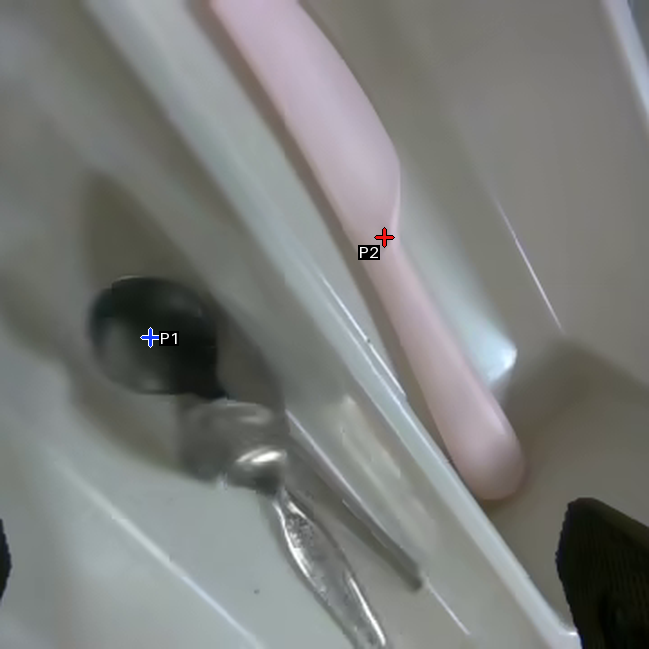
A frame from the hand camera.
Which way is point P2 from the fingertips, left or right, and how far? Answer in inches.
1.1 to the right

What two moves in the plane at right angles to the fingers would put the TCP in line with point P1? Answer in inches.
1.3 to the left, 0.3 up

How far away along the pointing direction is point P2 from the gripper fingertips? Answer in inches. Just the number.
3.2

